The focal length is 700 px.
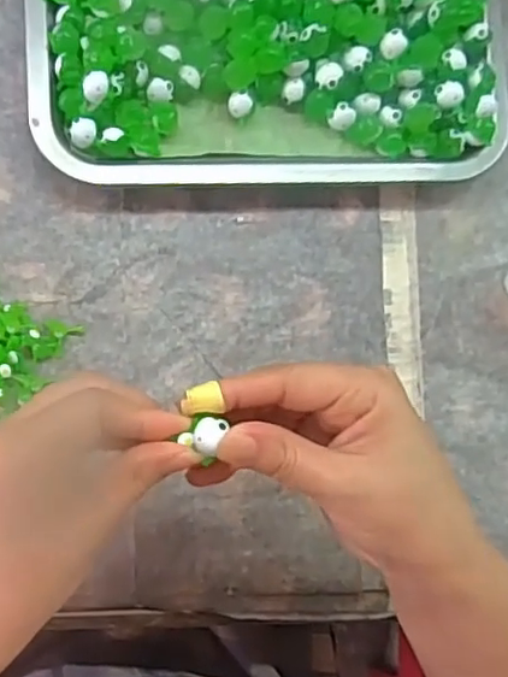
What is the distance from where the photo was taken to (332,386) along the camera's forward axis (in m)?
0.270

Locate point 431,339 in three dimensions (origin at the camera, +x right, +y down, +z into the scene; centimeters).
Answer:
(9.6, 0.2, 41.5)

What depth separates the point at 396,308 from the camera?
0.413 metres

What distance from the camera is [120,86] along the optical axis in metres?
0.363

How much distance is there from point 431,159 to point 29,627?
1.048 feet

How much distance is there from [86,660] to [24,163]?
0.295 meters

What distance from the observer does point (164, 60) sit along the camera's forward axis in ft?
1.224

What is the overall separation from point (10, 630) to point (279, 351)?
205 millimetres

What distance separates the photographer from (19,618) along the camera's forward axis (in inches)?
9.62

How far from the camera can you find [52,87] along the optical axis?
0.355 metres

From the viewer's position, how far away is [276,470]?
0.268 meters

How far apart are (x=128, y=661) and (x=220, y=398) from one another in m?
0.242

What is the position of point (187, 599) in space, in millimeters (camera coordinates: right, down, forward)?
(-36, 138, 360)

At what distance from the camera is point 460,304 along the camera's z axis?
42.3cm

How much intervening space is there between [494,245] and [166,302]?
7.60 inches

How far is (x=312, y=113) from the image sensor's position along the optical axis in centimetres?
40.5

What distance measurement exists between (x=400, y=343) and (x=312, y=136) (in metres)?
0.126

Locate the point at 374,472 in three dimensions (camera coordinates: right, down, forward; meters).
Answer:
(0.043, 0.051, 0.270)
